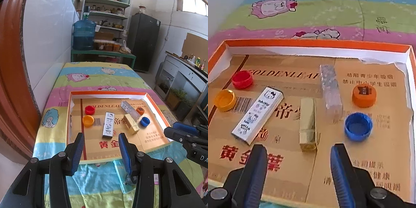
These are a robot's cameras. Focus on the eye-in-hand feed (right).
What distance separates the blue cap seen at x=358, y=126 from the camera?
24.5 cm.
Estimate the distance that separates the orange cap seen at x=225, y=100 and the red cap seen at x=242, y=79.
4.2 cm.
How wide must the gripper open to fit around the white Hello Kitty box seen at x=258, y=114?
2.8 cm.
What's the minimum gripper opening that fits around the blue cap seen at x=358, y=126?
3.2 cm.
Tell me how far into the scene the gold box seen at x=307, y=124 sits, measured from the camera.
23.9 cm.
